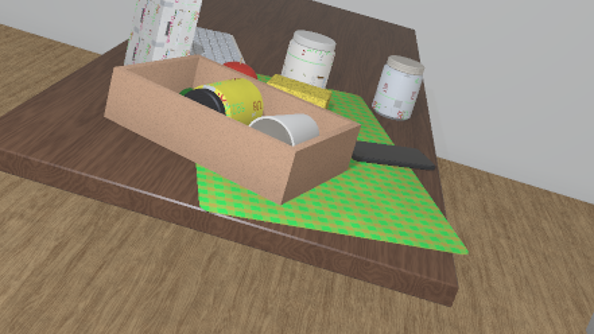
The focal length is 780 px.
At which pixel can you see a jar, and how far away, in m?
(309,58), 1.421 m

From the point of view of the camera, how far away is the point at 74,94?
44.99 inches

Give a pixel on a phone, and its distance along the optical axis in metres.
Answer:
(391,155), 1.246 metres

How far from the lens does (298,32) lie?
144.4 cm

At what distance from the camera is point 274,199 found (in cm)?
98.9

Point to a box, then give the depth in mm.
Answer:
(162, 22), 1226 mm

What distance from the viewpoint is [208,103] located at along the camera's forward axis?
3.494 feet

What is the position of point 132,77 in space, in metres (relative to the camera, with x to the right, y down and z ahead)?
(-0.225, -0.123, 1.056)

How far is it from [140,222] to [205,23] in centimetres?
120.7

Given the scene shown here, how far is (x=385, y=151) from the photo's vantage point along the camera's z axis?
4.122ft

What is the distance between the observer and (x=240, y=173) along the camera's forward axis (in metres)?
1.005

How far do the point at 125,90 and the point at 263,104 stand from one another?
0.221 meters

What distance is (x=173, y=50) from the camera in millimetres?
1263

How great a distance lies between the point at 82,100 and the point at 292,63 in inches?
17.39

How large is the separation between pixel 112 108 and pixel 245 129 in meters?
0.220

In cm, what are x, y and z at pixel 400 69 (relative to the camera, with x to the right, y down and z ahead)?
(19.0, -18.0, 142.2)

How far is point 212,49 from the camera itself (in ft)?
4.971
